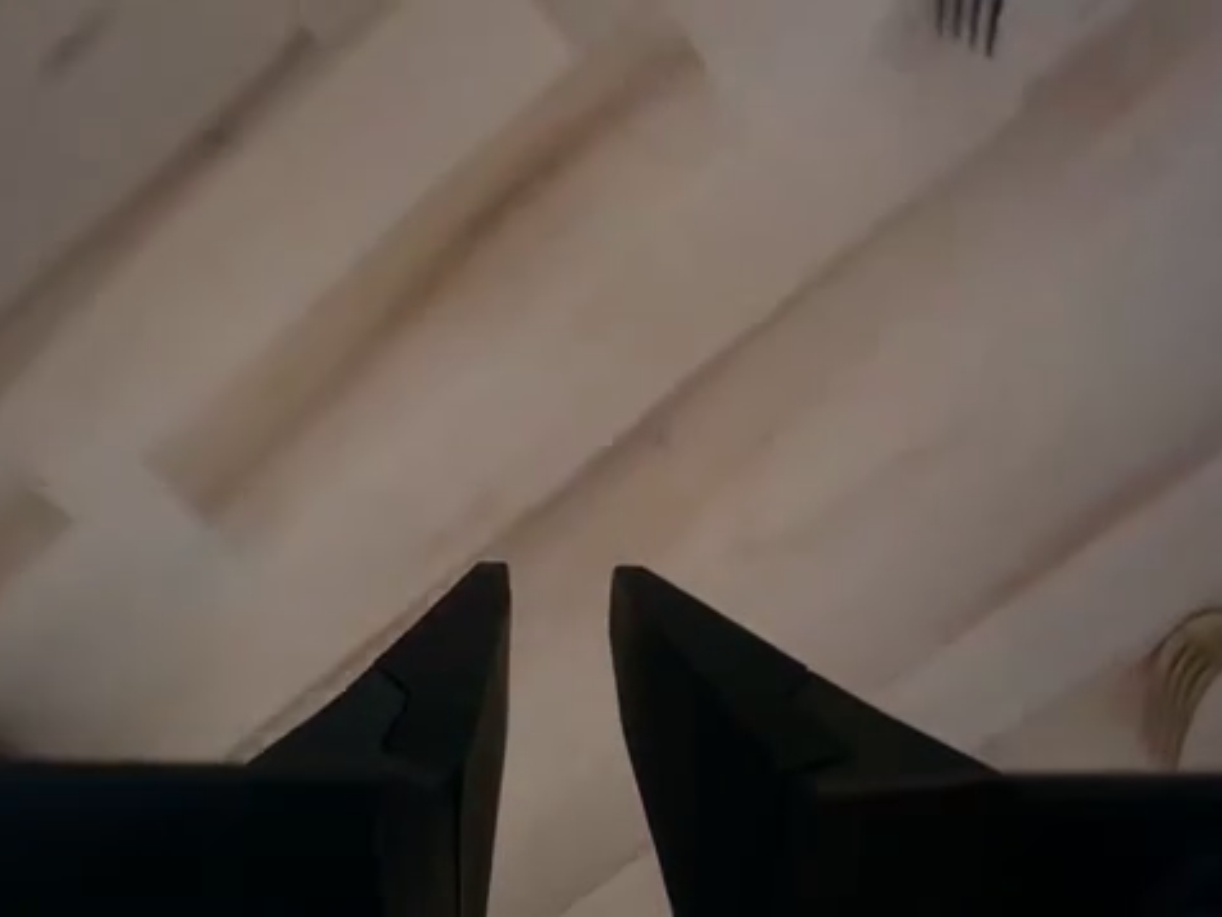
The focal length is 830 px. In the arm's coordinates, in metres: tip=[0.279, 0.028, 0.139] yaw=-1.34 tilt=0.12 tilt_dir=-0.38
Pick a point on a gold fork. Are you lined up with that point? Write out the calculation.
Gold fork: pixel (1210, 644)
Where the gripper would land: (495, 404)
Offset right in the picture: about 0.266 m
Offset up in the picture: about -0.095 m
Picture right, in the arm's axes = (cos(yaw), sin(yaw)) = (cos(-1.34), sin(-1.34)) = (0.229, -0.973)
Picture up, in the arm's axes = (-sin(yaw), cos(yaw)) = (0.973, 0.229)
Move = offset right * picture right + offset up * picture up = 0.266 * (0.229, -0.973) + (-0.095) * (0.973, 0.229) = (-0.032, -0.281) m
New position = tip + move = (0.279, 0.028) + (-0.032, -0.281) = (0.247, -0.253) m
Length of the move = sqrt((-0.032)^2 + (-0.281)^2) = 0.283 m
Lined up (within 0.02 m)? 0.283 >= 0.02, so no
